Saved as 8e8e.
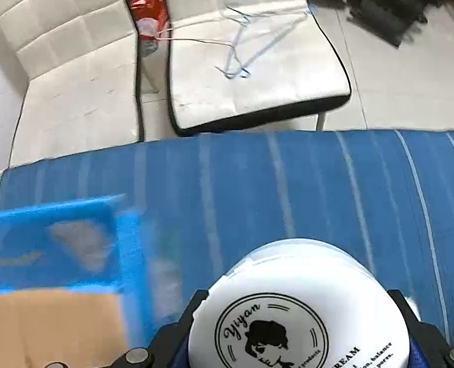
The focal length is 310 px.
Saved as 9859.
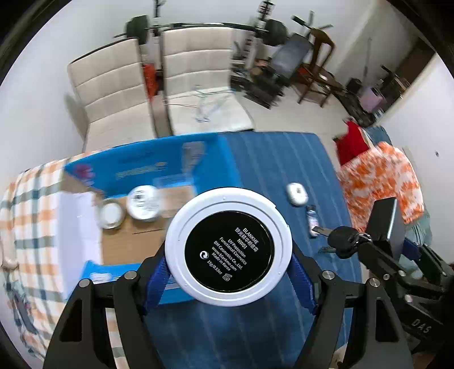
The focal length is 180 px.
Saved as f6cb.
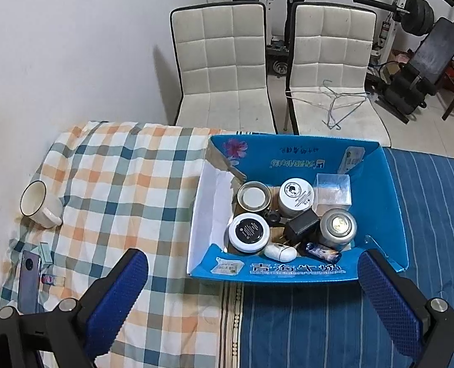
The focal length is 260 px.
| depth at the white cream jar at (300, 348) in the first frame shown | 75 millimetres. |
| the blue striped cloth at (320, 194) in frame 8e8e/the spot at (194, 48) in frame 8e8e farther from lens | The spot at (194, 48) in frame 8e8e. |
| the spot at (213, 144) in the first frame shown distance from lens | 295 millimetres. |
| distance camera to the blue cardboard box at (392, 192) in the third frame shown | 376 millimetres. |
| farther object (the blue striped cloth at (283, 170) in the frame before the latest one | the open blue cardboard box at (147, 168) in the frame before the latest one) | The blue striped cloth. |
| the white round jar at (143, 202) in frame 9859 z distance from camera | 302 millimetres. |
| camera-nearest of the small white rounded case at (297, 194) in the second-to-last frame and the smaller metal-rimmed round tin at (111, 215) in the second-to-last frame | The smaller metal-rimmed round tin. |
